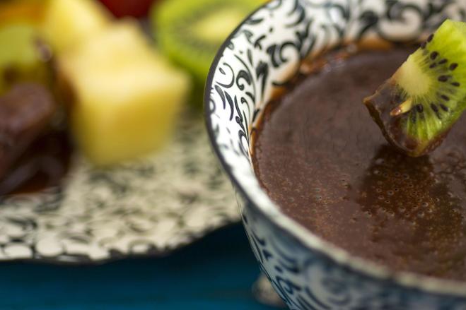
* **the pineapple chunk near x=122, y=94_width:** 30 mm
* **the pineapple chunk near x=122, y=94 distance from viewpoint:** 282 mm
